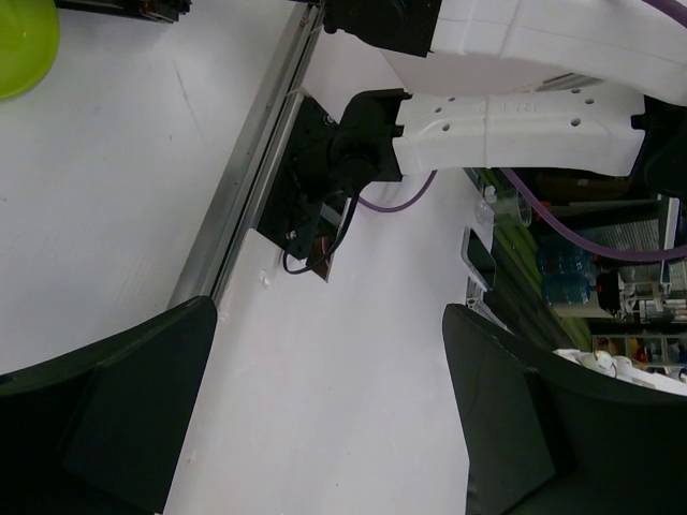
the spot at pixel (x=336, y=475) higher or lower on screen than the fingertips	lower
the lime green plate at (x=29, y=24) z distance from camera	30 cm
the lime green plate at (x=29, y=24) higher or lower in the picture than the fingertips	higher
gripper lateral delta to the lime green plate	left 22 cm
